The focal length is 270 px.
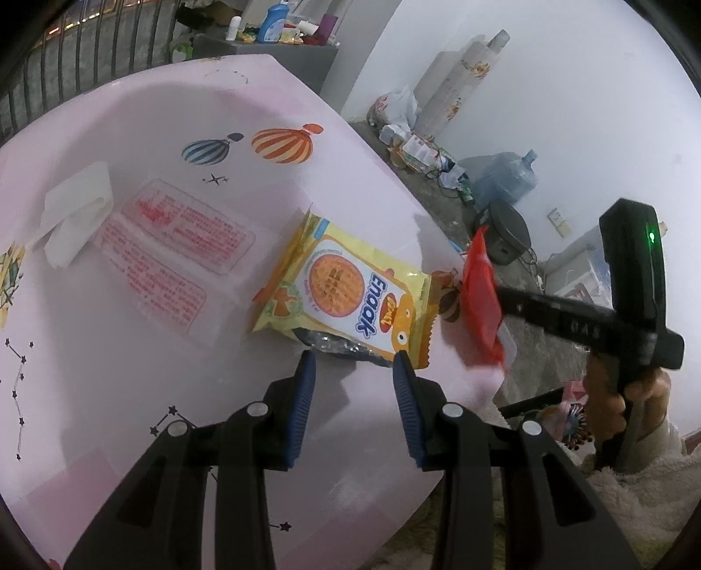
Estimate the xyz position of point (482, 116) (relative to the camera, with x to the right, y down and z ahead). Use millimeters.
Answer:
(747, -1010, 1145)

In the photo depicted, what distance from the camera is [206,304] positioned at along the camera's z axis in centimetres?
13.2

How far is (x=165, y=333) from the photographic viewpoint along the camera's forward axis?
0.379 feet

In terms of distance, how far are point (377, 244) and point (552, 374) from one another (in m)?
1.34

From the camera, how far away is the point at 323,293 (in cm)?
14.3

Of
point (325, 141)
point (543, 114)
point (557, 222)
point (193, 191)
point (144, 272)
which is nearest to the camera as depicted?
point (144, 272)

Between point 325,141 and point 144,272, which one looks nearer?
point 144,272

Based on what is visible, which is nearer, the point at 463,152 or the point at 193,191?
the point at 193,191

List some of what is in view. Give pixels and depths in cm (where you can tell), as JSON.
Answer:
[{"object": "water jug", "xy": [503, 179]}, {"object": "pink table", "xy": [109, 350]}, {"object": "yellow Enaak snack packet", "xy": [345, 291], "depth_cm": 14.9}, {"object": "white crumpled tissue", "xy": [74, 210]}]

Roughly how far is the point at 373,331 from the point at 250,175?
0.493 feet

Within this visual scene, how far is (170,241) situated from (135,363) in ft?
0.25

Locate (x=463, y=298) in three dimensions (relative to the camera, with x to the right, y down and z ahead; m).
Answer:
(0.085, 0.002, 0.190)

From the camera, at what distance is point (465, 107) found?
3.819 ft

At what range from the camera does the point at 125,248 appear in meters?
0.12

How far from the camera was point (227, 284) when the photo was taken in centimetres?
14.2

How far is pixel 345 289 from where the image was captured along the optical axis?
150 millimetres

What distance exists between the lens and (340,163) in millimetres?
237
